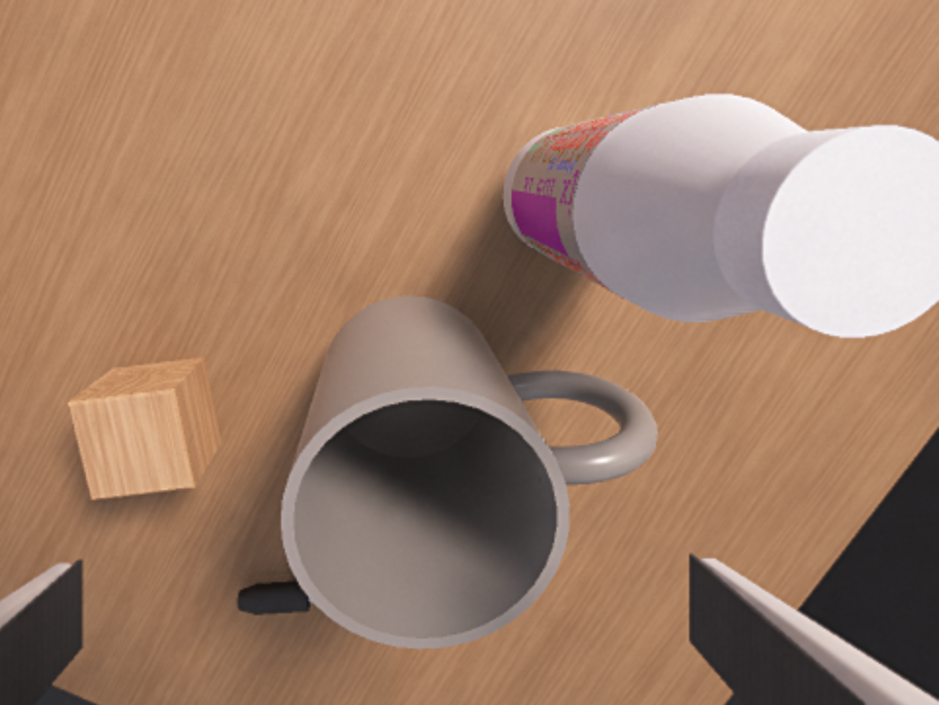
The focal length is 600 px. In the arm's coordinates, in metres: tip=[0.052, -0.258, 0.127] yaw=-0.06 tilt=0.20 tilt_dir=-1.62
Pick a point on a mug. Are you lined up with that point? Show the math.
Mug: pixel (438, 477)
Going straight down, the gripper lands at: (385, 361)
Error right in the picture ≈ 0.019 m
Error up in the picture ≈ -0.039 m
Picture right, in the arm's axes = (cos(yaw), sin(yaw)) = (cos(-0.06), sin(-0.06)) = (0.998, -0.060)
Picture up, in the arm's axes = (-sin(yaw), cos(yaw)) = (0.060, 0.998)
Move = error right × picture right + error up × picture up = 0.019 × (0.998, -0.060) + (-0.039) × (0.060, 0.998) = (0.017, -0.040) m
New position = tip + move = (0.052, -0.258) + (0.017, -0.040) = (0.069, -0.298) m
Distance to move = √(0.017² + (-0.040)²) = 0.043 m
Lined up (within 0.02 m)? 0.043 ≥ 0.02, so no
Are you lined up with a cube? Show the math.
Cube: pixel (145, 428)
Going straight down, the gripper lands at: (385, 361)
Error right in the picture ≈ -0.081 m
Error up in the picture ≈ -0.012 m
Picture right, in the arm's axes = (cos(yaw), sin(yaw)) = (cos(-0.06), sin(-0.06)) = (0.998, -0.060)
Picture up, in the arm's axes = (-sin(yaw), cos(yaw)) = (0.060, 0.998)
Move = error right × picture right + error up × picture up = -0.081 × (0.998, -0.060) + (-0.012) × (0.060, 0.998) = (-0.082, -0.007) m
New position = tip + move = (0.052, -0.258) + (-0.082, -0.007) = (-0.030, -0.265) m
Distance to move = √((-0.082)² + (-0.007)²) = 0.082 m
Lined up (within 0.02 m)? 0.082 ≥ 0.02, so no
